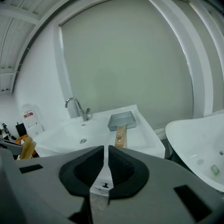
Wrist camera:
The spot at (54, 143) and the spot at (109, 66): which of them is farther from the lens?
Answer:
The spot at (109, 66).
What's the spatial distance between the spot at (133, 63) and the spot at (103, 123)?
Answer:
70.8 centimetres.
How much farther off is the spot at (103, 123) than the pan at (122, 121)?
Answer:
12.5 centimetres.
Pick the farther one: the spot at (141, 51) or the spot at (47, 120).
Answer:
The spot at (47, 120).
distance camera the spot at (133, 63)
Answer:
66.1 centimetres.
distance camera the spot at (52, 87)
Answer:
72.7 centimetres.
